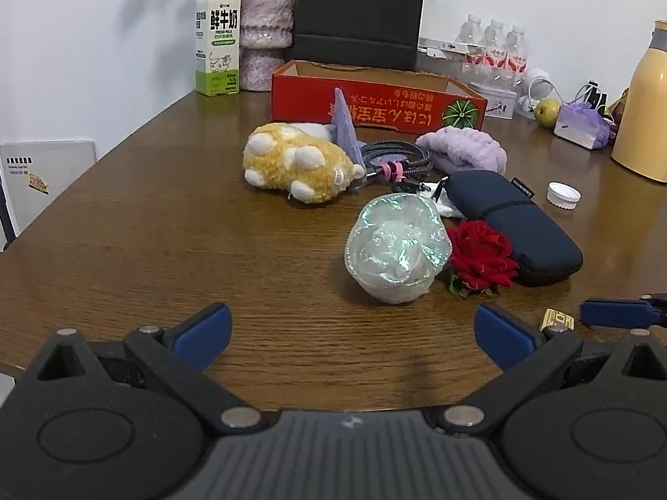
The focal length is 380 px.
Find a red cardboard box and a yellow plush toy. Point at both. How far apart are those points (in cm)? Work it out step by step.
Red cardboard box: pixel (416, 103), depth ≈ 54.2 cm
Yellow plush toy: pixel (283, 158), depth ≈ 31.3 cm
Gap across the image ≈ 19.1 cm
Depth gap = 54.2 - 31.3 = 22.9 cm
Straight-line distance = √(gap across the image² + depth gap²) = √(19.1² + 22.9²) = 29.8 cm
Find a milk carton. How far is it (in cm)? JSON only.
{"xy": [217, 11], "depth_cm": 62.1}
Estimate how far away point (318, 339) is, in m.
0.198
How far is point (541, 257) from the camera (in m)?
0.248
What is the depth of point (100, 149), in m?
0.881
